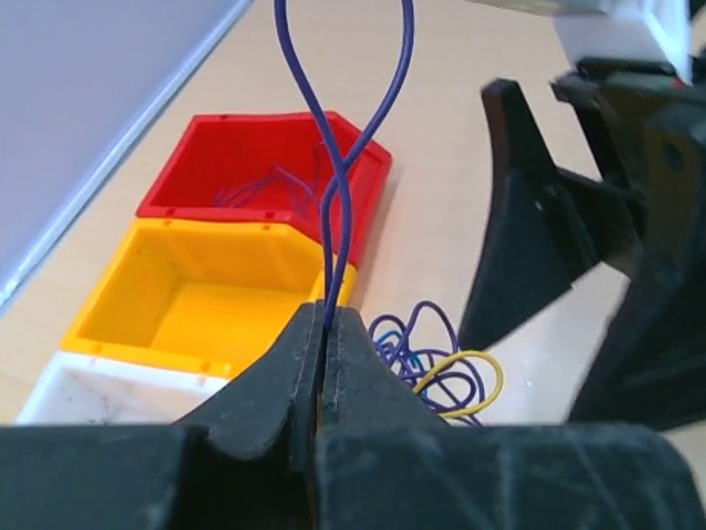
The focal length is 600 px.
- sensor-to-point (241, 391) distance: 3.6 inches.
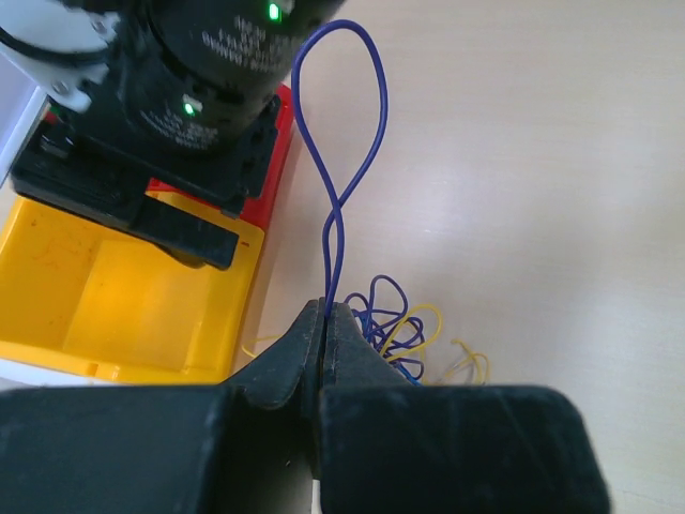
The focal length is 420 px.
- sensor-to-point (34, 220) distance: 12.5 inches.
